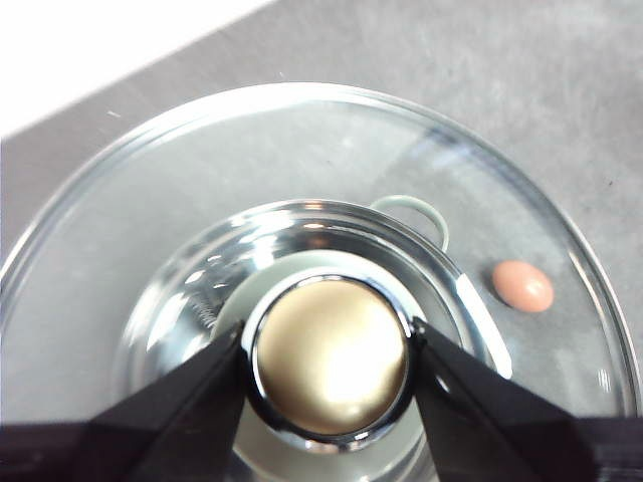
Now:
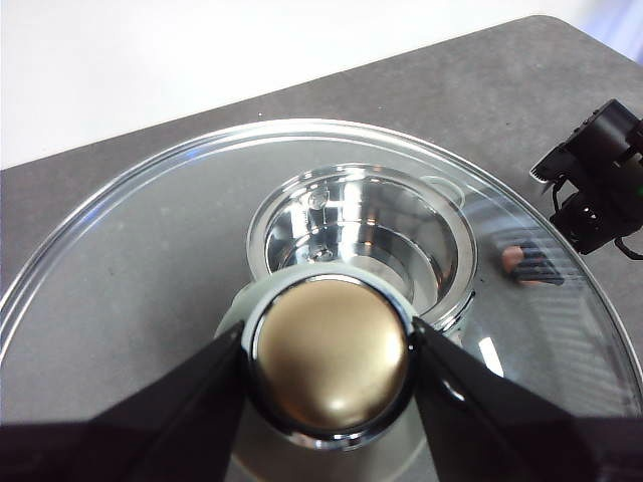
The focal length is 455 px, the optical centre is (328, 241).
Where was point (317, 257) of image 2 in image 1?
hidden
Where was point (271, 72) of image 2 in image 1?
[116, 47]
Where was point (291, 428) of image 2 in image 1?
moved
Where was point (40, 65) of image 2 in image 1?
out of view
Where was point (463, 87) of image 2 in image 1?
[384, 28]
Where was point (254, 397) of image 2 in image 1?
on the gripper
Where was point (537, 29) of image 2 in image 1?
out of view
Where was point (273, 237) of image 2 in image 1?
hidden
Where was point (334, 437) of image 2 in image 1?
moved
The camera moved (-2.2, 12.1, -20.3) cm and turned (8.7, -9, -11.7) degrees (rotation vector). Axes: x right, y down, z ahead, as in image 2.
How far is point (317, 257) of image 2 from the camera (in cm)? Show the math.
In image 1: hidden, so can't triangulate
Estimated depth ≈ 52.2 cm
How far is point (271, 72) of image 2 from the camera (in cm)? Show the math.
In image 1: (116, 47)
Lens distortion: small
Without the rotation = (116, 47) rotated by (-8.7, 9, 11.7) degrees = (238, 104)
Parallax in x = 238 - 271 = -33 px
Pixels from centre = 238 - 328 = -90 px
Depth = (focal length * move right - pixels from centre * move ahead) / parallax = (455 * (-2.2) - (-90) * (-20.3)) / (-33) = (-1001 - 1827) / (-33) = -2828 / (-33) = 85.7 cm
